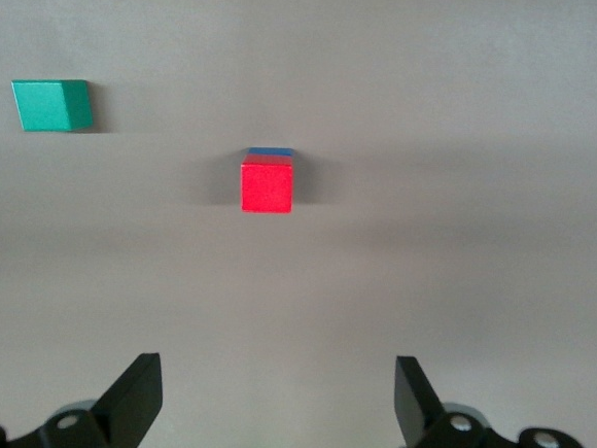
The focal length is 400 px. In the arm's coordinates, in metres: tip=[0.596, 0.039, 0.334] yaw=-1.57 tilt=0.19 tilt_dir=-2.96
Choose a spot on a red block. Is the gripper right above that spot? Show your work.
Red block: pixel (267, 175)
Going straight down, the gripper lands at: (287, 208)
Gap right in the image ≈ -0.018 m
Gap up in the image ≈ 0.033 m
Image right, in the arm's axes = (cos(yaw), sin(yaw)) = (cos(-1.57), sin(-1.57)) = (0.001, -1.000)
Image up, in the arm's axes = (-sin(yaw), cos(yaw)) = (1.000, 0.001)
Move = gap right × image right + gap up × image up = -0.018 × (0.001, -1.000) + 0.033 × (1.000, 0.001) = (0.033, 0.018) m
Target = tip + move = (0.596, 0.039) + (0.033, 0.018) = (0.629, 0.057) m
Distance to move = √(0.033² + 0.018²) = 0.038 m
Lined up (within 0.02 m)? 0.038 ≥ 0.02, so no
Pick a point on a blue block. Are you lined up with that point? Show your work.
Blue block: pixel (267, 151)
Going straight down, the gripper lands at: (287, 208)
Gap right in the image ≈ -0.021 m
Gap up in the image ≈ 0.046 m
Image right, in the arm's axes = (cos(yaw), sin(yaw)) = (cos(-1.57), sin(-1.57)) = (0.001, -1.000)
Image up, in the arm's axes = (-sin(yaw), cos(yaw)) = (1.000, 0.001)
Move = gap right × image right + gap up × image up = -0.021 × (0.001, -1.000) + 0.046 × (1.000, 0.001) = (0.046, 0.021) m
Target = tip + move = (0.596, 0.039) + (0.046, 0.021) = (0.642, 0.060) m
Distance to move = √(0.046² + 0.021²) = 0.051 m
Lined up (within 0.02 m)? 0.051 ≥ 0.02, so no
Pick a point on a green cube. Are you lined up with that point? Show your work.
Green cube: pixel (51, 105)
Going straight down, the gripper lands at: (287, 208)
Gap right in the image ≈ -0.231 m
Gap up in the image ≈ 0.100 m
Image right, in the arm's axes = (cos(yaw), sin(yaw)) = (cos(-1.57), sin(-1.57)) = (0.001, -1.000)
Image up, in the arm's axes = (-sin(yaw), cos(yaw)) = (1.000, 0.001)
Move = gap right × image right + gap up × image up = -0.231 × (0.001, -1.000) + 0.100 × (1.000, 0.001) = (0.100, 0.231) m
Target = tip + move = (0.596, 0.039) + (0.100, 0.231) = (0.696, 0.270) m
Distance to move = √(0.100² + 0.231²) = 0.252 m
Lined up (within 0.02 m)? 0.252 ≥ 0.02, so no
